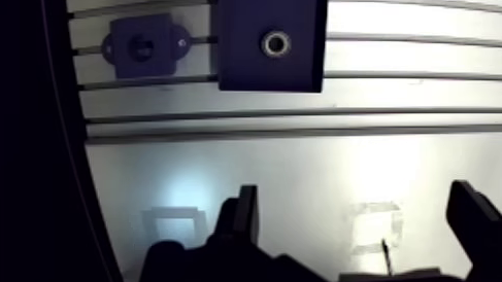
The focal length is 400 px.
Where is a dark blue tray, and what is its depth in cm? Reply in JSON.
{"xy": [246, 64], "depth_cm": 48.2}
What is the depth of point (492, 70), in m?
0.503
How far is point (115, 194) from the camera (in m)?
0.540
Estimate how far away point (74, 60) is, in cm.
46.9
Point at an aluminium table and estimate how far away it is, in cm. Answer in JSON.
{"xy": [439, 155], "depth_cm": 54.2}
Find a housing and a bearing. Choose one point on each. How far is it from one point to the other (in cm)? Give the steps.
Housing: at (143, 45), depth: about 44.9 cm
Bearing: at (276, 45), depth: about 47.2 cm
Offset in the image plane: about 16.2 cm
Depth offset = 47.2 - 44.9 = 2.3 cm
Straight-line distance = sqrt(offset in the image plane^2 + depth offset^2) = sqrt(16.2^2 + 2.3^2) = 16.4 cm
